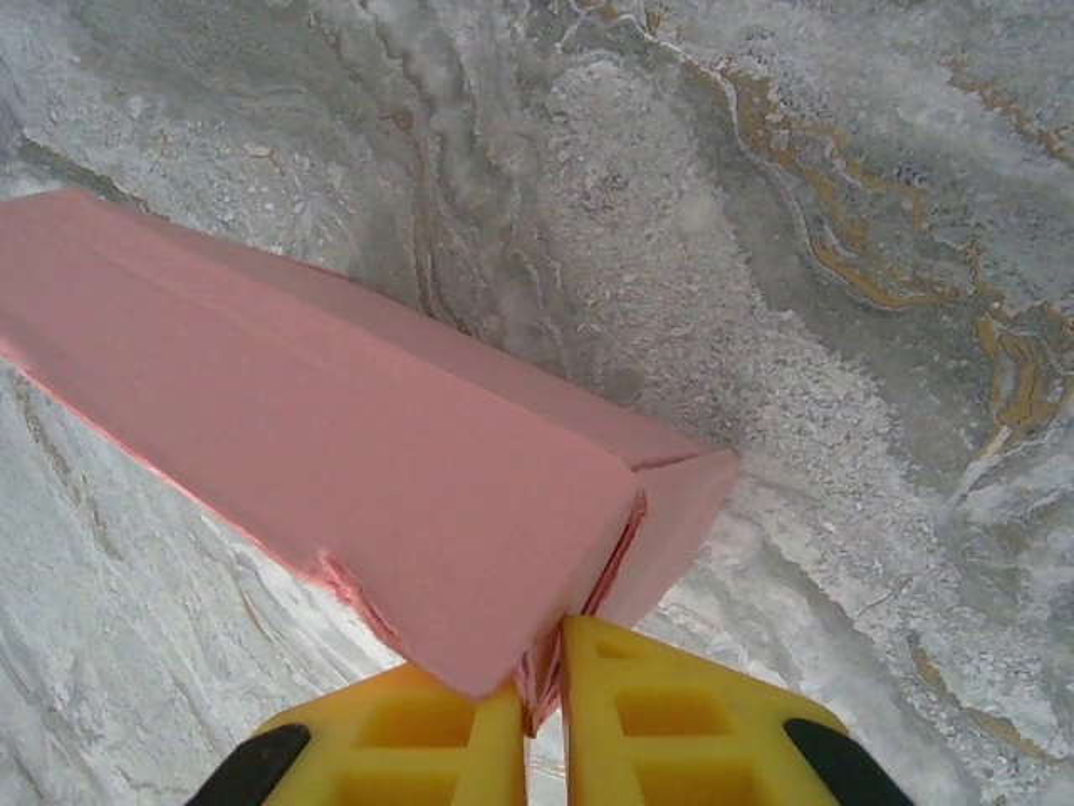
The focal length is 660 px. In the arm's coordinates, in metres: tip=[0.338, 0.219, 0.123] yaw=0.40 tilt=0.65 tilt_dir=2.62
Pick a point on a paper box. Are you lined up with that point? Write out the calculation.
Paper box: at (472, 499)
Going straight down, the gripper lands at: (686, 551)
Error right in the picture ≈ -0.009 m
Error up in the picture ≈ 0.022 m
Picture right, in the arm's axes = (cos(yaw), sin(yaw)) = (cos(0.40), sin(0.40)) = (0.921, 0.389)
Picture up, in the arm's axes = (-sin(yaw), cos(yaw)) = (-0.389, 0.921)
Move = error right · picture right + error up · picture up = -0.009 · (0.921, 0.389) + 0.022 · (-0.389, 0.921) = (-0.017, 0.017) m
New position = tip + move = (0.338, 0.219) + (-0.017, 0.017) = (0.321, 0.236) m
Length of the move = √((-0.017)² + 0.017²) = 0.024 m
Lined up (within 0.02 m)? 0.024 ≥ 0.02, so no
